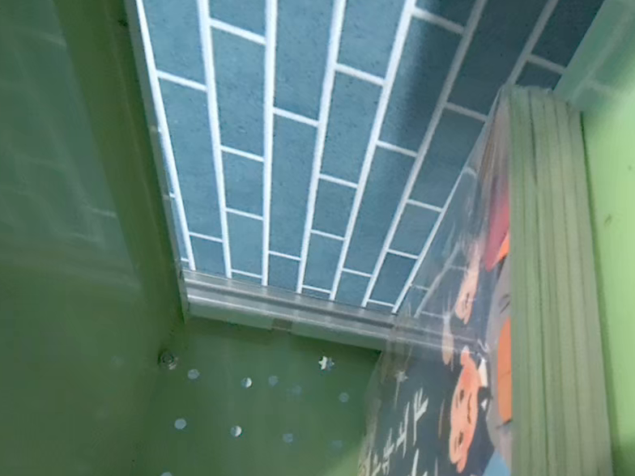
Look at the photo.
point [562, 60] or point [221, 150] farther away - Point [221, 150].
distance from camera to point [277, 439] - 0.35 m.
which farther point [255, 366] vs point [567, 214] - Point [255, 366].
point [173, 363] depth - 0.37 m.
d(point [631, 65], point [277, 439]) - 0.29 m.
